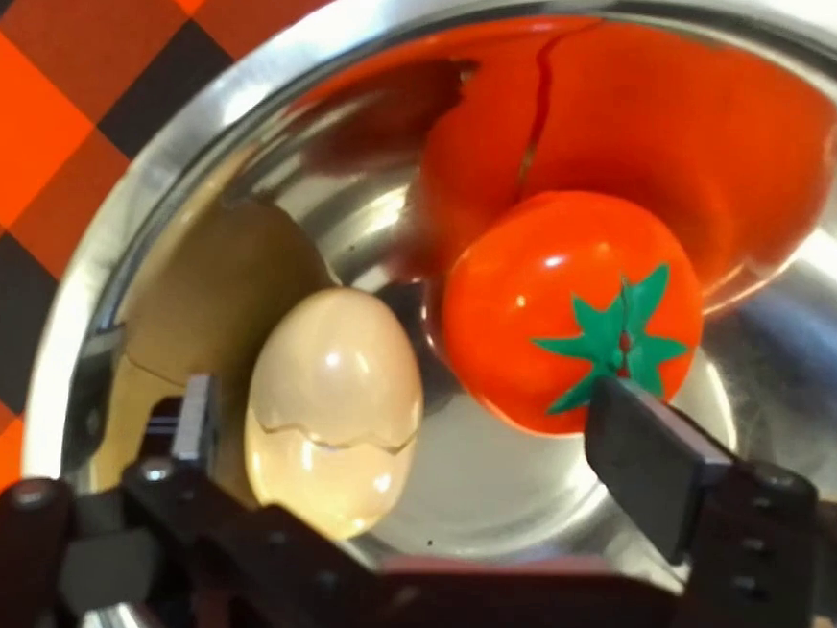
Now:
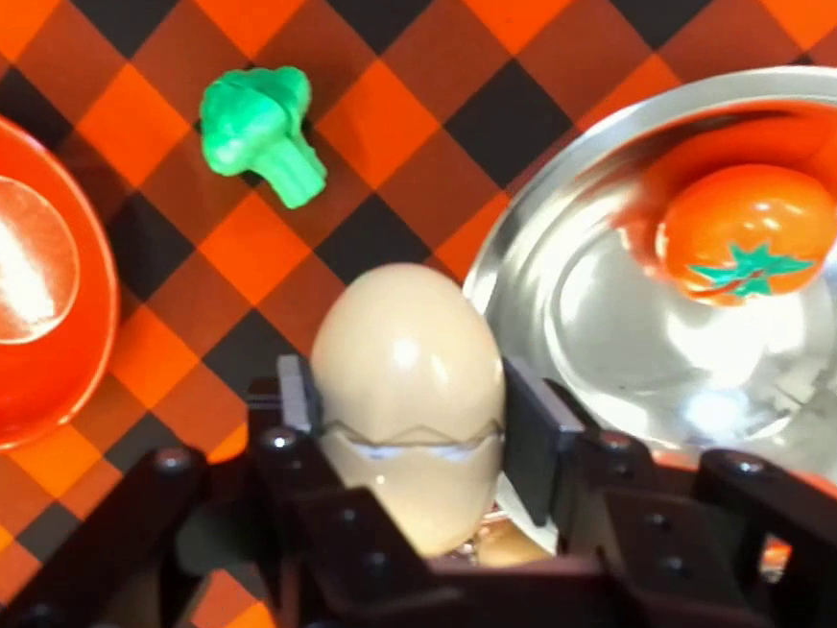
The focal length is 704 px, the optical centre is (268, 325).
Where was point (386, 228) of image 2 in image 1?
[31, 288]
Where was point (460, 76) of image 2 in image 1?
[115, 49]
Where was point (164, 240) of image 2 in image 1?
out of view
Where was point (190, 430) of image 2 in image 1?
out of view
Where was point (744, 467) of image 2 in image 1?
on the gripper
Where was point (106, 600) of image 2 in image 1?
on the gripper
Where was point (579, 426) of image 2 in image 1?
on the gripper
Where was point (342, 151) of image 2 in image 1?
out of view
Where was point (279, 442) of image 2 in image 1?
on the gripper
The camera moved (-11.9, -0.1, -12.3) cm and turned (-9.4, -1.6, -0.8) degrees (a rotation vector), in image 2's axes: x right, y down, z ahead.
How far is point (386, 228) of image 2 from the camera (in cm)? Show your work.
Match in image 1: (31, 288)
Lens distortion: small
With the camera's turn undone = (31, 288) rotated by (9.4, 1.6, 0.8) degrees = (49, 168)
Disparity in x = 49 - 386 = -337 px
Pixels from centre = 49 - 268 = -219 px
Depth = (focal length × move right - pixels from centre × move ahead) / disparity = (704 × (-11.9) - (-219) × (-12.3)) / (-337) = (-8377.6 - 2693.7) / (-337) = -11071.3 / (-337) = 32.9 cm
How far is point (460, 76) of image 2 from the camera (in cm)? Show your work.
Match in image 1: (115, 49)
Lens distortion: small
With the camera's turn undone = (115, 49) rotated by (9.4, 1.6, 0.8) degrees = (129, -95)
Disparity in x = 129 - 460 = -331 px
Pixels from centre = 129 - 268 = -139 px
Depth = (focal length × move right - pixels from centre × move ahead) / disparity = (704 × (-11.9) - (-139) × (-12.3)) / (-331) = (-8377.6 - 1709.7) / (-331) = -10087.3 / (-331) = 30.5 cm
